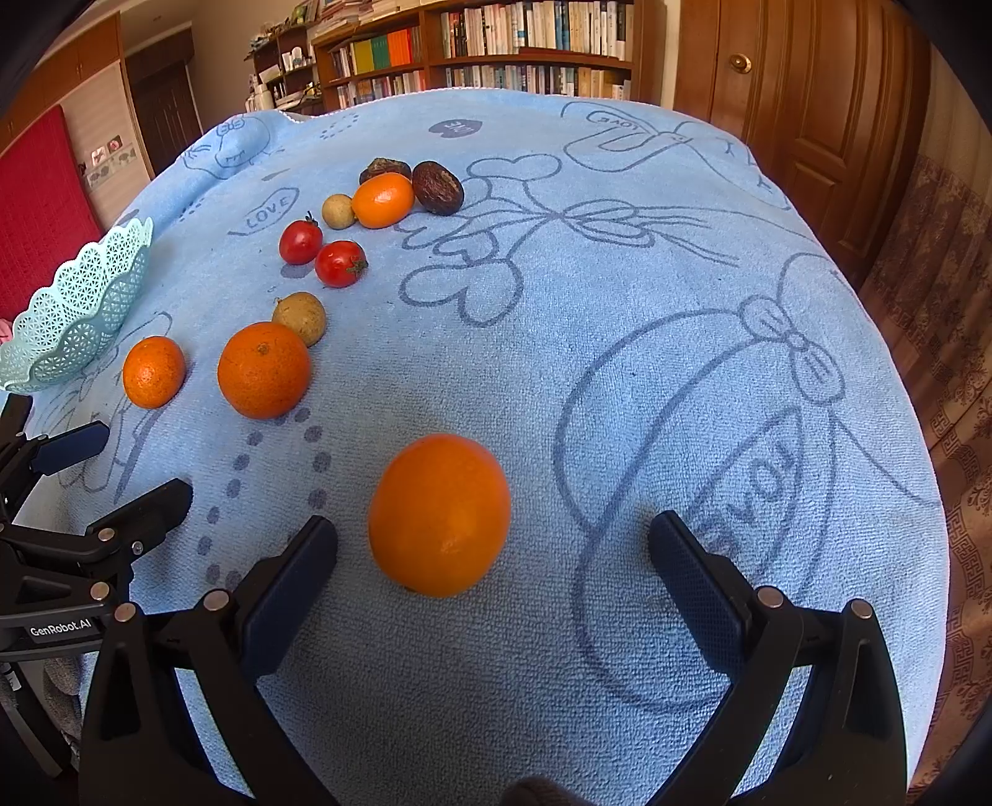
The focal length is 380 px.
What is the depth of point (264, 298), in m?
0.188
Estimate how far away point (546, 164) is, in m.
0.264
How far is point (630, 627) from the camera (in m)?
0.089
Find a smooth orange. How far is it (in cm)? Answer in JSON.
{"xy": [439, 510], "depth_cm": 8.5}
